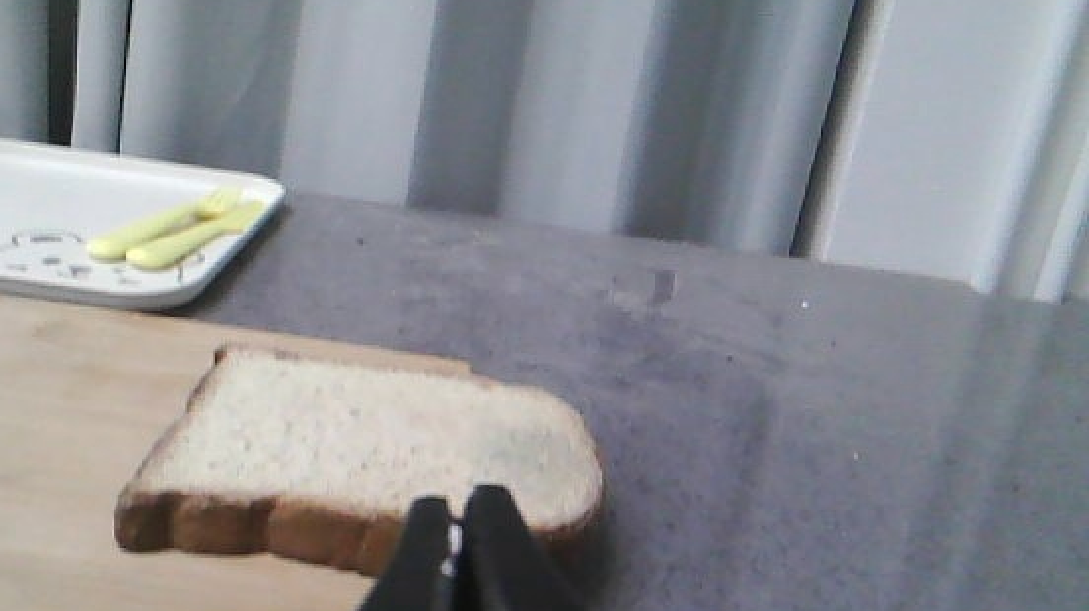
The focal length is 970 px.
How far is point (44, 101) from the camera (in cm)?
75.5
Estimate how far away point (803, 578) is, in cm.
32.8
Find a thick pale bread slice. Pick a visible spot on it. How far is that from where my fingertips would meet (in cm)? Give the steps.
Where the fingertips would meet: pixel (476, 564), depth ≈ 11.7 cm
Thick pale bread slice: pixel (296, 458), depth ≈ 29.6 cm
Forward = object depth - fingertip depth = 29.6 - 11.7 = 17.9 cm
Right of the fingertips ≈ -5.0 cm
Down from the fingertips ≈ 1.7 cm
Distance = √(forward² + right² + down²) = √(17.9² + (-5.0)² + 1.7²) = 18.7 cm
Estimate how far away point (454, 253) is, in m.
0.646
